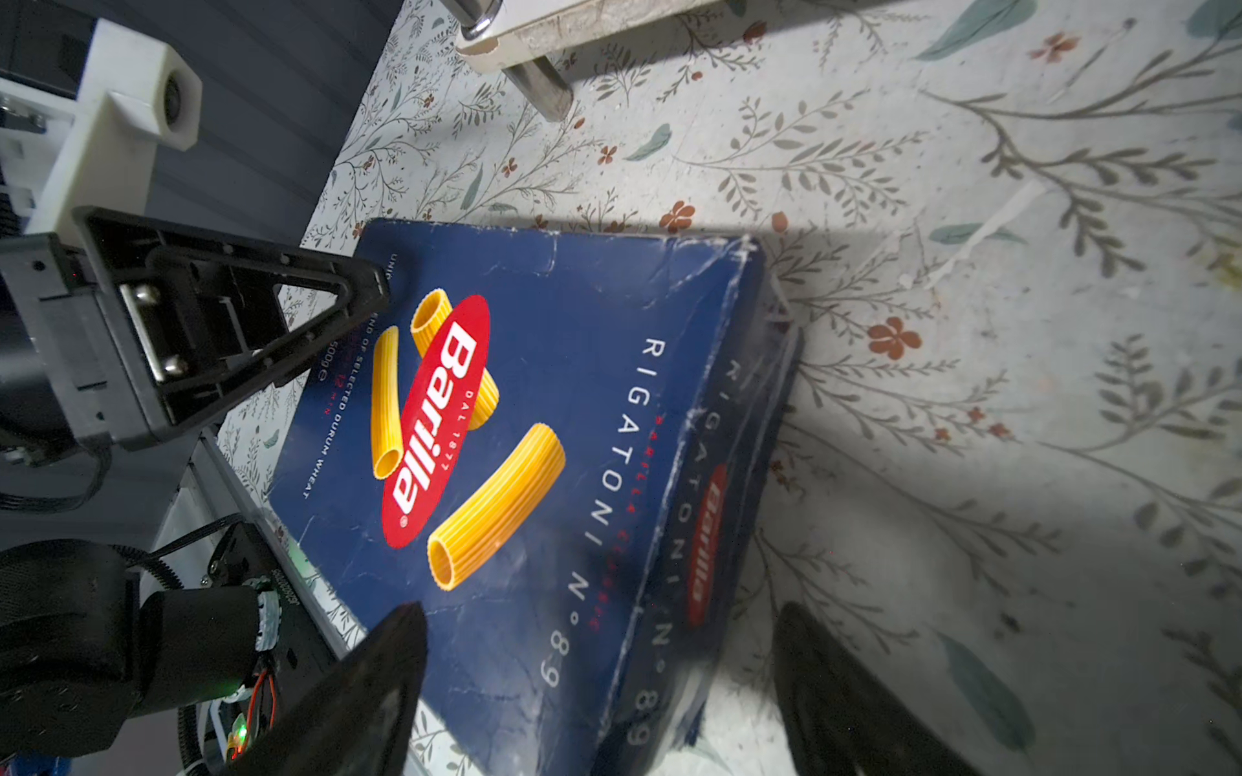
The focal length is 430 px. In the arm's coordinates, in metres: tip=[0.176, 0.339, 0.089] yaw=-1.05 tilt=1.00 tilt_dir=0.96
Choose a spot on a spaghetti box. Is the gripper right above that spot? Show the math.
Spaghetti box: pixel (524, 464)
Where the gripper would land: (604, 625)
Error right in the picture: about -0.025 m
Error up in the picture: about 0.037 m
Picture right, in the arm's axes = (cos(yaw), sin(yaw)) = (cos(-1.05), sin(-1.05)) = (0.498, -0.867)
Picture up, in the arm's axes = (-sin(yaw), cos(yaw)) = (0.867, 0.498)
Move = error right * picture right + error up * picture up = -0.025 * (0.498, -0.867) + 0.037 * (0.867, 0.498) = (0.020, 0.040) m
Target = tip + move = (0.176, 0.339) + (0.020, 0.040) = (0.196, 0.379) m
Distance to move = sqrt(0.020^2 + 0.040^2) = 0.045 m
Lined up (within 0.02 m)? 0.045 >= 0.02, so no
